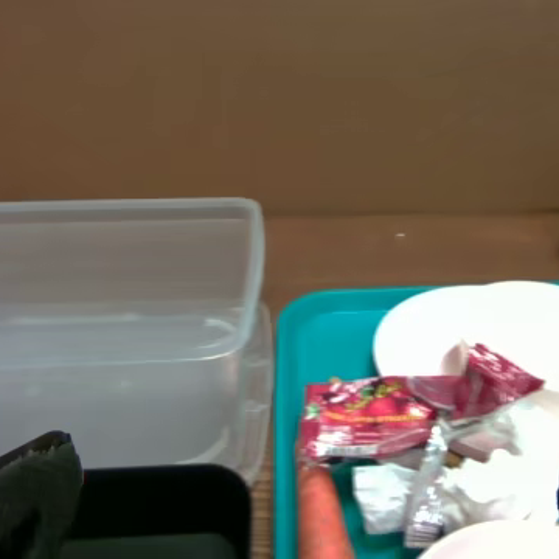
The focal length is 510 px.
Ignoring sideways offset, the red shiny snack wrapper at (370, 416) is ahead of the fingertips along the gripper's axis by 16 cm.
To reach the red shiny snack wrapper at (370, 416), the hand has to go right.
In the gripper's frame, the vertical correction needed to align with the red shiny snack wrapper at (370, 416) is 13 cm down.
